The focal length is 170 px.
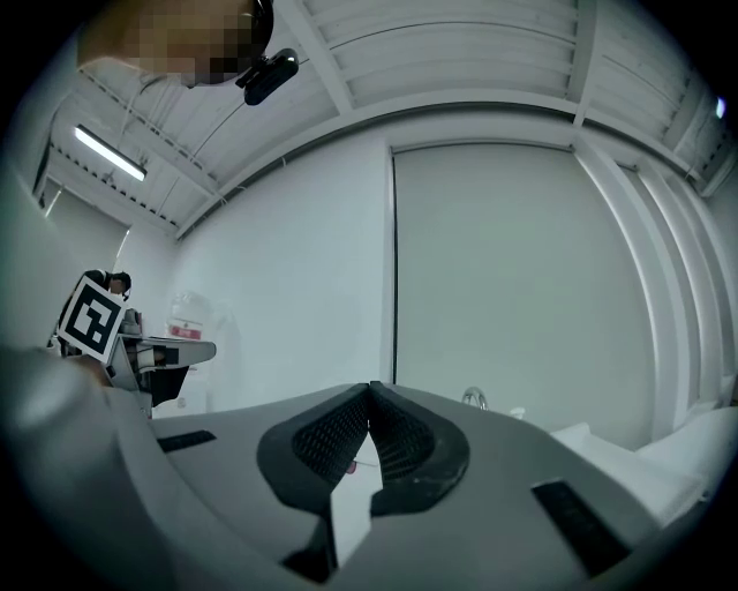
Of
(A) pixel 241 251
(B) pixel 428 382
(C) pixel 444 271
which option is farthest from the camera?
(A) pixel 241 251

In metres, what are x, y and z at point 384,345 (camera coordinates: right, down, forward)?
(0.048, 0.173, 0.600)

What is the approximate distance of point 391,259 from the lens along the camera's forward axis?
766mm

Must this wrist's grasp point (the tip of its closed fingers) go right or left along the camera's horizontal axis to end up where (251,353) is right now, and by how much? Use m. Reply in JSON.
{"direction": "left", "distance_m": 0.581}

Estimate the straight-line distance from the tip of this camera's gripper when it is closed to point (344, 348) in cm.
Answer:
52.2

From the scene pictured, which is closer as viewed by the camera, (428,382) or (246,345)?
(428,382)

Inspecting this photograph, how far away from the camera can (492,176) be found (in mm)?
779

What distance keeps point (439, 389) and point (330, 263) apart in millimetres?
676

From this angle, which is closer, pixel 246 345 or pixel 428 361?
pixel 428 361

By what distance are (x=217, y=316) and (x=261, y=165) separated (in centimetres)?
140.9

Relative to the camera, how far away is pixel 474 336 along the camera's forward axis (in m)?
0.606

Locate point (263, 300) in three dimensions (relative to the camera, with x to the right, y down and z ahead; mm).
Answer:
(-554, 21, 817)

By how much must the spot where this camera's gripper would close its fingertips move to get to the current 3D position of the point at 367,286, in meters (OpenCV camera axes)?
(-0.006, -0.089, 0.543)

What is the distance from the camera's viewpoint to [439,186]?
0.862 metres

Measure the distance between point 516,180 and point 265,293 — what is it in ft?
5.064

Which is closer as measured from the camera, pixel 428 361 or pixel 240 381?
pixel 428 361

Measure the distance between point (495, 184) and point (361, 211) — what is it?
783mm

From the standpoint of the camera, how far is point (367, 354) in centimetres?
57.1

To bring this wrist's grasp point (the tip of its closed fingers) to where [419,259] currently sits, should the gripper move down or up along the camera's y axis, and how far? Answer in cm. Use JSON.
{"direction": "up", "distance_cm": 22.5}

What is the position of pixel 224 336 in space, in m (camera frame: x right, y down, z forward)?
(-0.887, 0.241, 0.859)

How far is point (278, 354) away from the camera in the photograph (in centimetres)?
68.8

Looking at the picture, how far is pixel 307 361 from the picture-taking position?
633mm

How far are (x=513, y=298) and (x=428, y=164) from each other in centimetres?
95.4

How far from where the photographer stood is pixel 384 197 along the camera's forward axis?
2.538ft

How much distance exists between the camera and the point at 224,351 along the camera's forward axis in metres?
0.824

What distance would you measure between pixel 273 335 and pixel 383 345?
0.505 meters

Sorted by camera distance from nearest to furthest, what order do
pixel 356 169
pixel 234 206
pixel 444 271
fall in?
pixel 444 271 → pixel 356 169 → pixel 234 206
